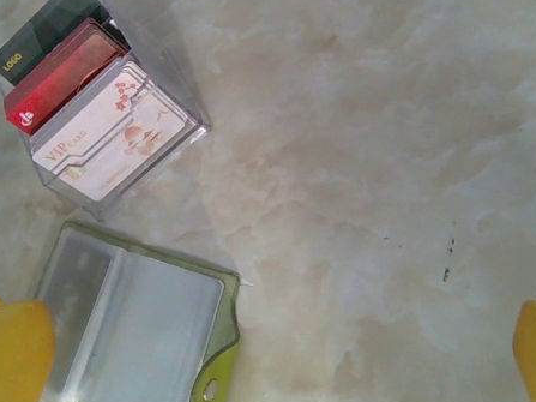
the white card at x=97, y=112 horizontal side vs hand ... Left.
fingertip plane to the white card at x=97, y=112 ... 8.1 in.
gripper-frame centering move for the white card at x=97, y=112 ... 4.5 in left, 1.4 in down.
